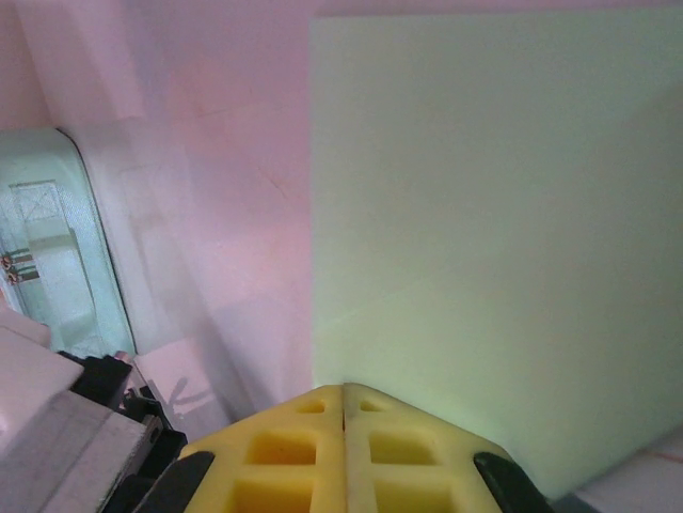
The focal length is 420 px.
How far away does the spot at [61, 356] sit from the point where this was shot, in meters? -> In camera coordinates, the spot at [61, 356] has a depth of 0.11 m.
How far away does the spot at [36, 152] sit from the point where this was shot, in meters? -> In camera coordinates, the spot at [36, 152] has a depth of 0.37 m.
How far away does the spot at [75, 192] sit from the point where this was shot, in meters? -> In camera coordinates, the spot at [75, 192] has a depth of 0.38 m.
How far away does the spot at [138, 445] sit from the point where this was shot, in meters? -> In camera coordinates, the spot at [138, 445] has a depth of 0.10 m.
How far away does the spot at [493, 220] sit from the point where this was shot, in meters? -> In camera coordinates, the spot at [493, 220] has a depth of 0.05 m.
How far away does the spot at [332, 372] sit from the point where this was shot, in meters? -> In camera coordinates, the spot at [332, 372] has a depth of 0.10 m.
